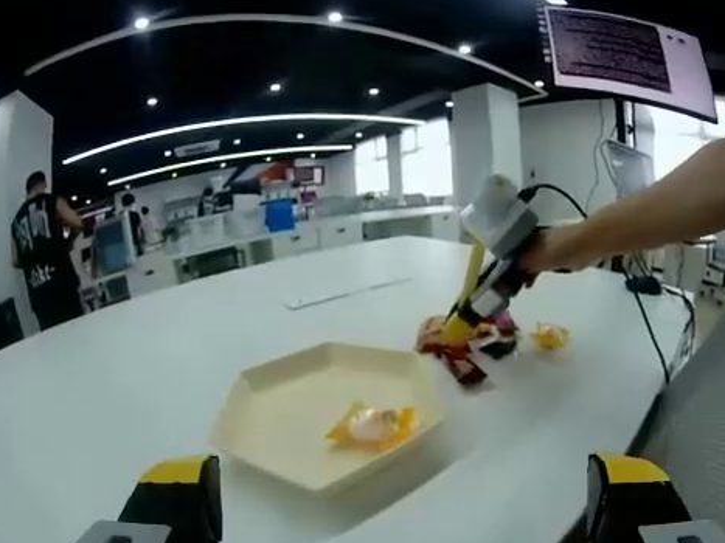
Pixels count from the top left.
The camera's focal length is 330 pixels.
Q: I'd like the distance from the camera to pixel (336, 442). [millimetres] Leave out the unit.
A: 246
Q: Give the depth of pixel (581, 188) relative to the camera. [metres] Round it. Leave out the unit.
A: 3.82
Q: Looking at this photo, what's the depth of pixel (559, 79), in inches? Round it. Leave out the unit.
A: 28
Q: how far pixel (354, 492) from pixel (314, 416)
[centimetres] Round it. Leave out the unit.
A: 10
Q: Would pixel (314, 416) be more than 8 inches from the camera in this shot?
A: yes
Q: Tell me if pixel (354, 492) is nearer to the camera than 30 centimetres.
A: yes
